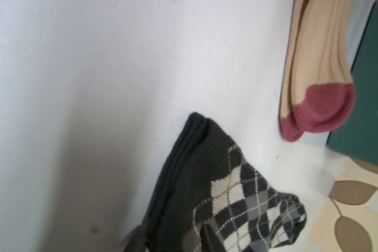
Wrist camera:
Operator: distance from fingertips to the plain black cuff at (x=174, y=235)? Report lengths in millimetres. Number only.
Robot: 8
